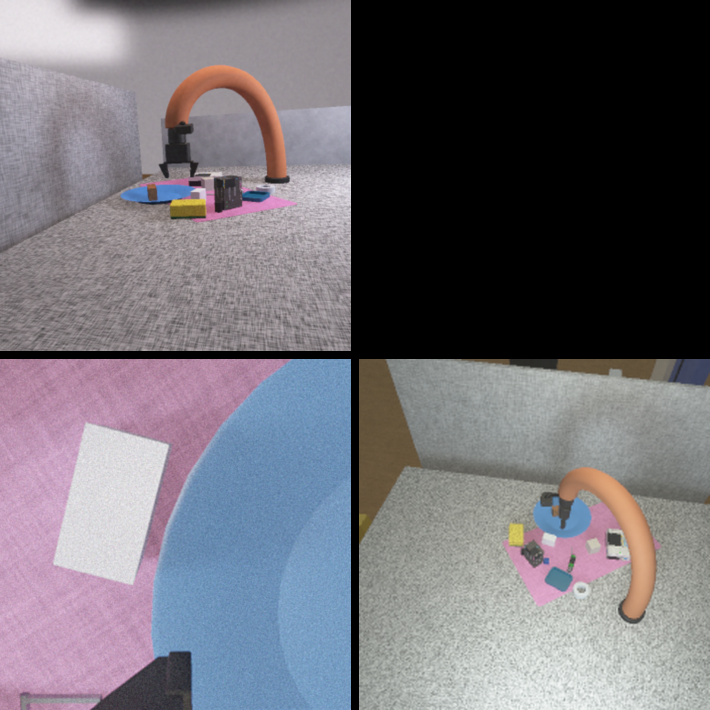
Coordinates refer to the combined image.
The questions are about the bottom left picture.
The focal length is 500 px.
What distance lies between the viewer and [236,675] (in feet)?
0.69

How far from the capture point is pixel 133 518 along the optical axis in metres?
0.17

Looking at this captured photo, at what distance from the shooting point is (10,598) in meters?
0.22

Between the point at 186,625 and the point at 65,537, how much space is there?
0.06m

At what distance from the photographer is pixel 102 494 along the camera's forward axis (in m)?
0.17

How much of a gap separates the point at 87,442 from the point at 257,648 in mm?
111

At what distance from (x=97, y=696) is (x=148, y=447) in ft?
0.39

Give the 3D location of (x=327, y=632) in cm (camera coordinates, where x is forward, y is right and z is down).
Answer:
(21.2, 6.5, 4.2)

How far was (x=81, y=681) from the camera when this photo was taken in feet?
0.74

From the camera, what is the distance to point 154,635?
19.6 centimetres

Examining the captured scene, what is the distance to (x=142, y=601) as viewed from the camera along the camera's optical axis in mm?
217

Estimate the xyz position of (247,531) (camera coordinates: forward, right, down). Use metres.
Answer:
(0.198, 0.029, -0.001)

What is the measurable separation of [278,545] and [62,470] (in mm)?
94

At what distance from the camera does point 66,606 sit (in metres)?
0.22

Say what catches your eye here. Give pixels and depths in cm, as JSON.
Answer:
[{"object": "plate", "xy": [341, 516], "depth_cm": 20.3}, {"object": "hex key", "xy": [51, 699], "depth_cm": 22.3}, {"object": "block", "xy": [112, 502], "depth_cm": 17.1}]
